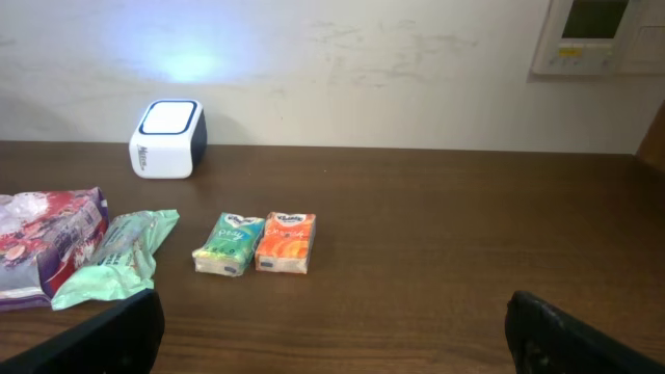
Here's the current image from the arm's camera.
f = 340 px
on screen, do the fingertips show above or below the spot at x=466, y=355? above
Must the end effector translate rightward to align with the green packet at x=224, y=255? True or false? false
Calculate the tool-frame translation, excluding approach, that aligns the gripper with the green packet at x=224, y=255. left 101 mm; down 123 mm
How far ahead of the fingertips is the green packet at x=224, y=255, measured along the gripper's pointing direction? approx. 194 mm
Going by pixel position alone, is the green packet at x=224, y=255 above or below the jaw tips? above
